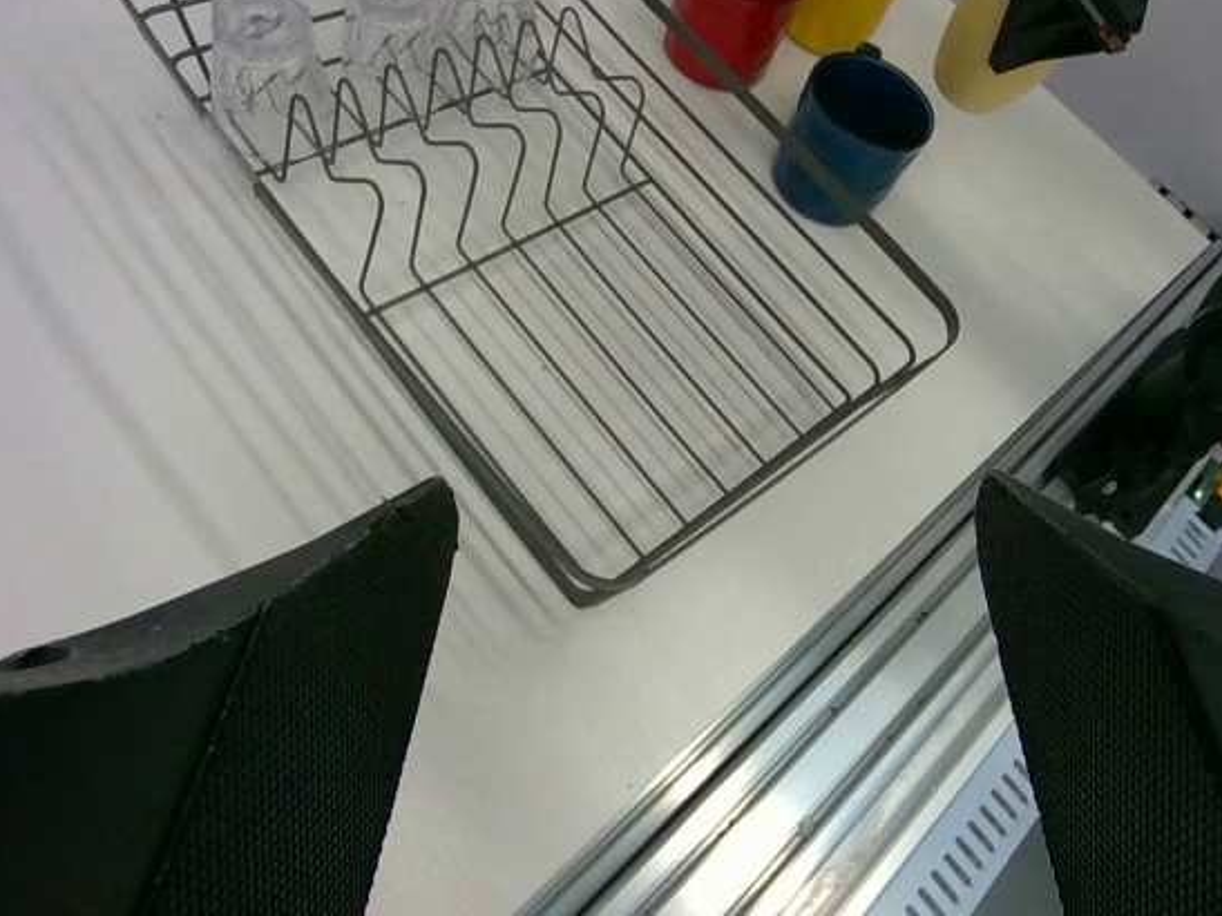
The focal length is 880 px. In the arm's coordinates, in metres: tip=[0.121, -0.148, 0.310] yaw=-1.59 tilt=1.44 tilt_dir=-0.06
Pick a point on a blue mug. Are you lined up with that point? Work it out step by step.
Blue mug: at (863, 146)
Where the gripper would land if lowered vertically: (523, 759)
Error right in the picture ≈ 0.161 m
Error up in the picture ≈ 0.352 m
Picture right, in the arm's axes = (cos(yaw), sin(yaw)) = (cos(-1.59), sin(-1.59)) = (-0.019, -1.000)
Picture up, in the arm's axes = (-sin(yaw), cos(yaw)) = (1.000, -0.019)
Move = error right · picture right + error up · picture up = 0.161 · (-0.019, -1.000) + 0.352 · (1.000, -0.019) = (0.349, -0.168) m
New position = tip + move = (0.121, -0.148) + (0.349, -0.168) = (0.470, -0.316) m
Distance to move = √(0.349² + (-0.168)²) = 0.387 m
Lined up (within 0.02 m)? 0.387 ≥ 0.02, so no
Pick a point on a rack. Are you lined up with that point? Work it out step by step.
Rack: at (568, 262)
Where the gripper would land if lowered vertically: (523, 759)
Error right in the picture ≈ -0.005 m, ignoring height (the point only appears right of the landing spot because of the viewpoint)
Error up in the picture ≈ 0.284 m
Picture right, in the arm's axes = (cos(yaw), sin(yaw)) = (cos(-1.59), sin(-1.59)) = (-0.019, -1.000)
Picture up, in the arm's axes = (-sin(yaw), cos(yaw)) = (1.000, -0.019)
Move = error right · picture right + error up · picture up = -0.005 · (-0.019, -1.000) + 0.284 · (1.000, -0.019) = (0.284, 0.000) m
New position = tip + move = (0.121, -0.148) + (0.284, 0.000) = (0.405, -0.148) m
Distance to move = √(0.284² + 0.000²) = 0.284 m
Lined up (within 0.02 m)? 0.284 ≥ 0.02, so no
